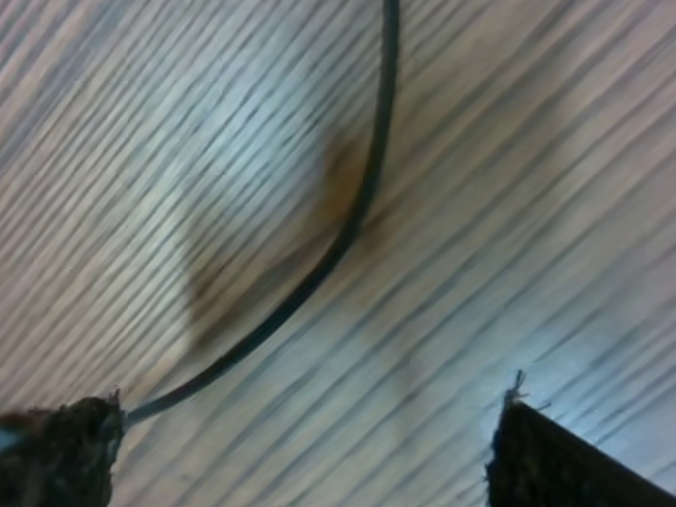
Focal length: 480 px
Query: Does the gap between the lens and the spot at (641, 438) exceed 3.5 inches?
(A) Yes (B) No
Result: (A)
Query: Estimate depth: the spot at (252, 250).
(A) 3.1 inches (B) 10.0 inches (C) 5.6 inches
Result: (C)
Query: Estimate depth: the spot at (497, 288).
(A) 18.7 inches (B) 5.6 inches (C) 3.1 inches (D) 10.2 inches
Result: (B)
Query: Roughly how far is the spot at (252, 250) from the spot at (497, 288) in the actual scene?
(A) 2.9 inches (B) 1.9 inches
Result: (A)
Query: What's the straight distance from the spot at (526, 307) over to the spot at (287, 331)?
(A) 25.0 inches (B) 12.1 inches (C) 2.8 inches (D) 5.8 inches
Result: (C)
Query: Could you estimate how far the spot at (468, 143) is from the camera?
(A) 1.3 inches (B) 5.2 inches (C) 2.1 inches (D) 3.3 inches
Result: (B)
